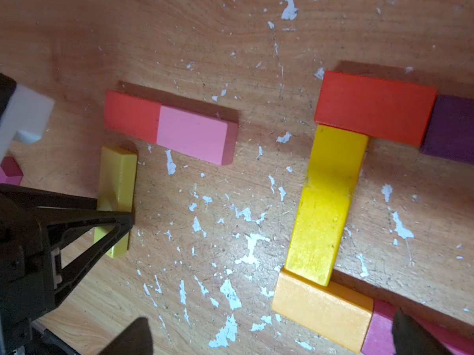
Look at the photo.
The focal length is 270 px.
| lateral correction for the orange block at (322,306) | Right by 1.2 in |
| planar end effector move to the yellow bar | Right by 1.2 in and up by 0.2 in |
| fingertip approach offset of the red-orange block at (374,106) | 3.3 in |
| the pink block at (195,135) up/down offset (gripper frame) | Up by 1.1 in |
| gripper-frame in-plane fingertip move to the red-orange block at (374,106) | Right by 2.1 in and up by 2.2 in |
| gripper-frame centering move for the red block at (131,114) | Left by 4.5 in and up by 1.4 in |
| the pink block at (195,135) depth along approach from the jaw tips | 4.8 in |
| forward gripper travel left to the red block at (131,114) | 5.8 in |
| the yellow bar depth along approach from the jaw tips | 3.0 in |
